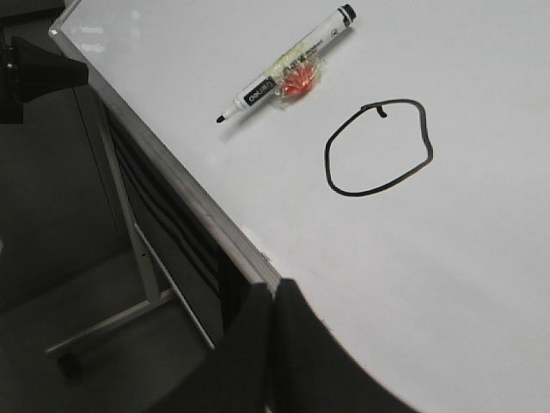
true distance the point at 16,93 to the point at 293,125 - 26 centimeters
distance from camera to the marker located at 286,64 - 34 centimeters
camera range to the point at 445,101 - 29 centimeters
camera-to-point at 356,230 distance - 28 centimeters
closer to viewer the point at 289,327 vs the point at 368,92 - the point at 289,327
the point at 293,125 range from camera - 34 centimeters
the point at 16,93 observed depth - 39 centimeters
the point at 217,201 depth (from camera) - 35 centimeters
